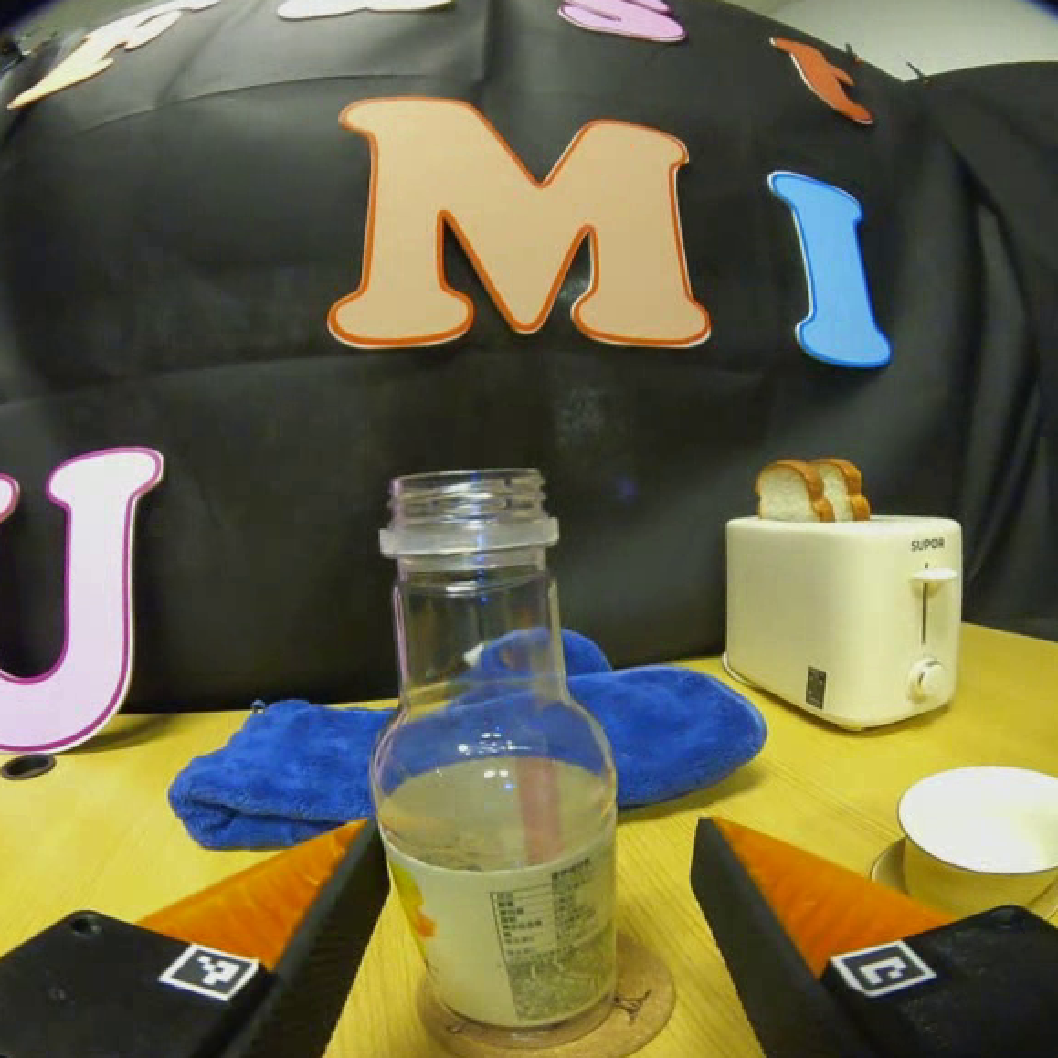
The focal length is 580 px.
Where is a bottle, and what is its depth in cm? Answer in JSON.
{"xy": [490, 757], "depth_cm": 11.7}
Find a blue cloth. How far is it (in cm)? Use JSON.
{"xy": [278, 784], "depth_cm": 26.7}
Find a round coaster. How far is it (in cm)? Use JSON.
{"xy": [644, 1000], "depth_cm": 14.8}
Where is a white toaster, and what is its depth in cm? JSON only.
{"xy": [846, 589], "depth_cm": 34.1}
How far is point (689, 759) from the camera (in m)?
0.28
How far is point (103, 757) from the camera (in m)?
0.35
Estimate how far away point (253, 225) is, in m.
0.40
